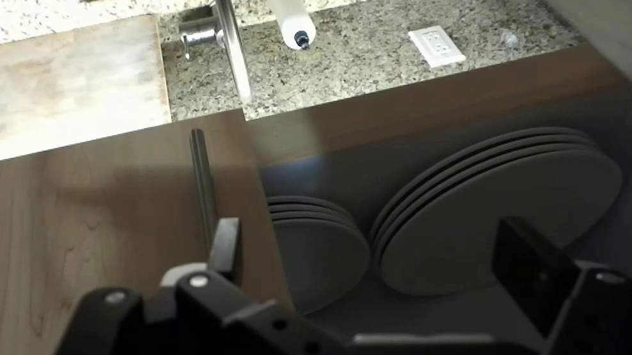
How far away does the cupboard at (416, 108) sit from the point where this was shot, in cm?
Looks like 46.5 cm.
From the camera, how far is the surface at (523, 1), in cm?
Estimated at 105.5 cm.
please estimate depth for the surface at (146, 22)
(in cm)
Its depth is about 94.2 cm.
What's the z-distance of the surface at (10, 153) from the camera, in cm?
It's about 76.9 cm away.
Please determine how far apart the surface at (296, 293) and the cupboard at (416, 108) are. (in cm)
approx 24.2 cm
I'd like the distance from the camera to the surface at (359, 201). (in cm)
Roughly 48.7 cm from the viewpoint.
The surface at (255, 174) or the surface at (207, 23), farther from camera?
I think the surface at (207, 23).
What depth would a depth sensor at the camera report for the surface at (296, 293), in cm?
Somewhere near 53.3 cm.
